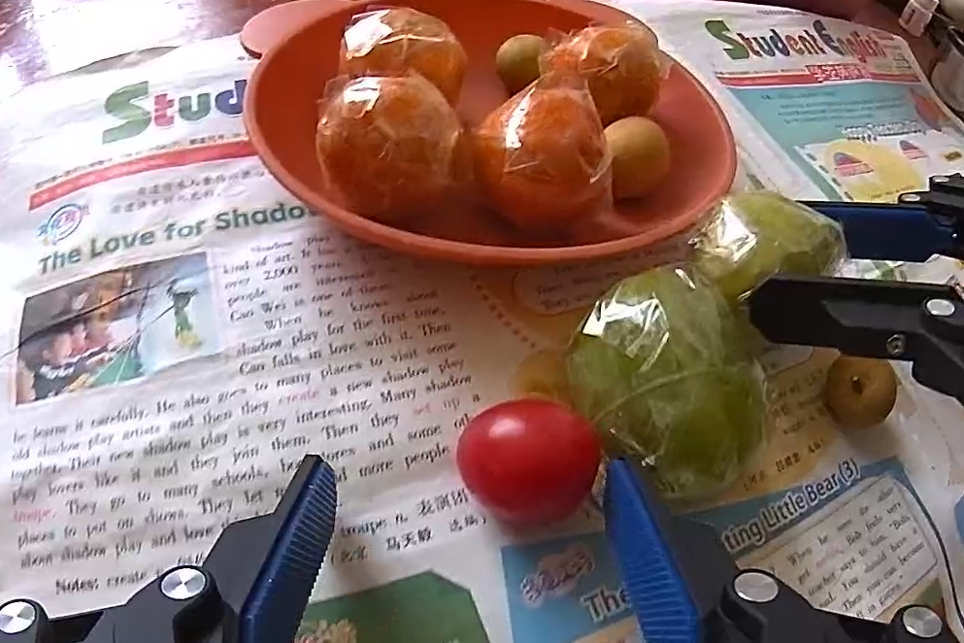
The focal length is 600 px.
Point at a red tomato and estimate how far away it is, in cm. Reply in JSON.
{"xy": [528, 459], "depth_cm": 11.6}
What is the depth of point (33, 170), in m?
0.16
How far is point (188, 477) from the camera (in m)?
0.12
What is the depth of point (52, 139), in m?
0.17
